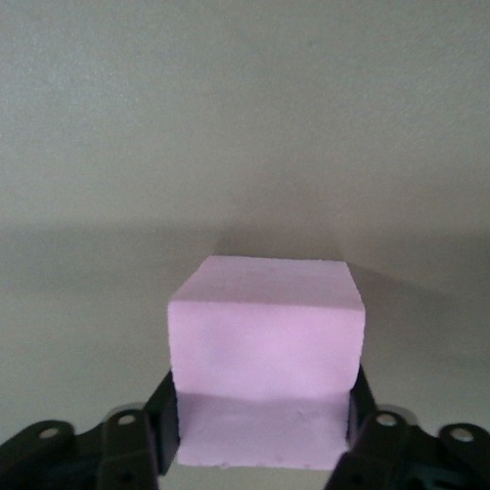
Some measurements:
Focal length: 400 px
What's the actual width across the pink block? Round it. Write numbers in words.
Six centimetres.
